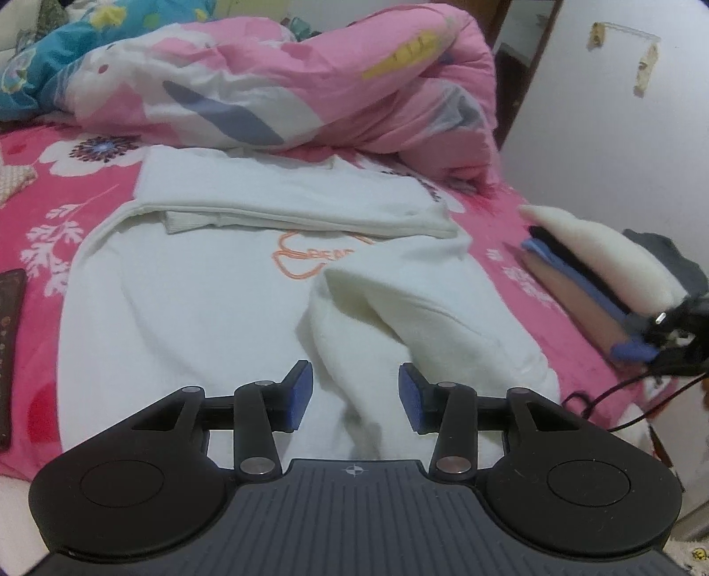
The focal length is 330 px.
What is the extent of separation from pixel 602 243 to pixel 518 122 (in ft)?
6.094

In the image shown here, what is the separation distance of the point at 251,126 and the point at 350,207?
0.218 metres

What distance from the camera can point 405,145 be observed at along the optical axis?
2.109ft

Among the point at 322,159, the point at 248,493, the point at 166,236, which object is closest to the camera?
the point at 248,493

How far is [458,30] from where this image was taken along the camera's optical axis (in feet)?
1.938

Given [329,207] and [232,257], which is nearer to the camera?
[232,257]

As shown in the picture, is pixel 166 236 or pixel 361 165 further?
pixel 361 165

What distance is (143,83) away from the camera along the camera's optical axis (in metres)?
0.367

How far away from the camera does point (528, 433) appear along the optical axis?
66mm

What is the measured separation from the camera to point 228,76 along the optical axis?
1.321ft

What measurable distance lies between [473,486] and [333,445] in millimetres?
134

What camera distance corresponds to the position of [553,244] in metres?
0.443

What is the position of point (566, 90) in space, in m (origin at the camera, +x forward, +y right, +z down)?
(1.375, 1.233, -1.181)

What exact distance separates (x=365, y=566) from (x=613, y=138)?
1.872 m

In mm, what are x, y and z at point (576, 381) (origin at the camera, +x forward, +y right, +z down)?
(298, 244, 99)

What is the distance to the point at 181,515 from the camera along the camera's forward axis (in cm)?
4.2

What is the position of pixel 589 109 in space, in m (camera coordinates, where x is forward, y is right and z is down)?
(1.253, 1.262, -0.989)

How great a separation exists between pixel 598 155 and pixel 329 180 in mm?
1564

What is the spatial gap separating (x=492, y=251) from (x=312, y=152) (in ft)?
1.200

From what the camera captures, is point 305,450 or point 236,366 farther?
point 236,366

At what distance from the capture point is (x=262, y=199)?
33.4 centimetres

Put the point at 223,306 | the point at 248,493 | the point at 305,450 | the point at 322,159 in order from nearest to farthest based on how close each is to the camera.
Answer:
1. the point at 248,493
2. the point at 305,450
3. the point at 223,306
4. the point at 322,159

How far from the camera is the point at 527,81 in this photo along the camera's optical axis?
64.99 inches
